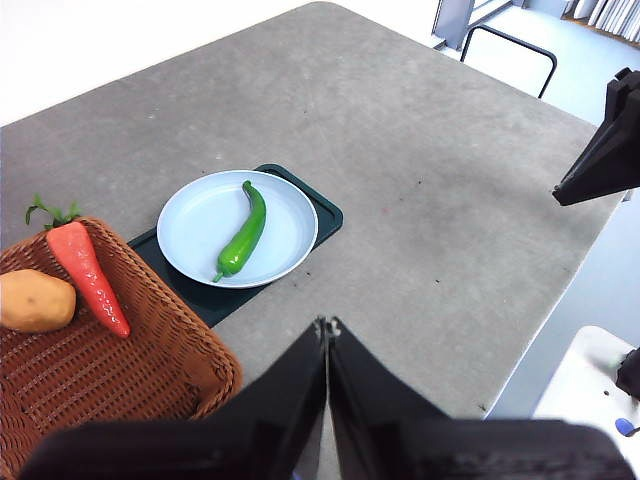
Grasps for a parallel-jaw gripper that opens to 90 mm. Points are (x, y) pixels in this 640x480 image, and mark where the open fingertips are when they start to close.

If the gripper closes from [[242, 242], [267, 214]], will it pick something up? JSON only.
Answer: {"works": false, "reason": "too_narrow"}

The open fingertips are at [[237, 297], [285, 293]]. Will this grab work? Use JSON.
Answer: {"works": false, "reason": "slips"}

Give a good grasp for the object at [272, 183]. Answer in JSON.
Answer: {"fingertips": [[232, 230], [275, 227]]}

